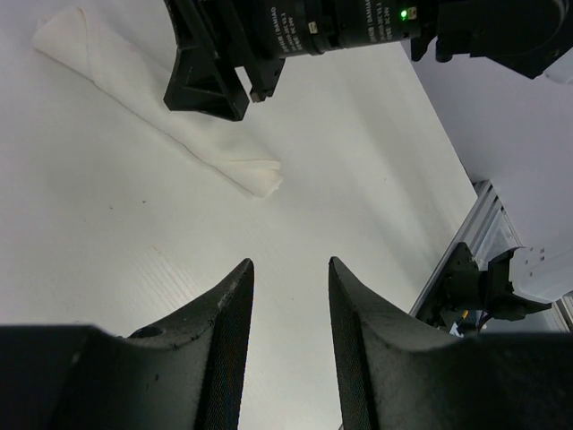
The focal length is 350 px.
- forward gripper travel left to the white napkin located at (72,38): 0.223 m
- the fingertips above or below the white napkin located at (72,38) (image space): below
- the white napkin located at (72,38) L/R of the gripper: left
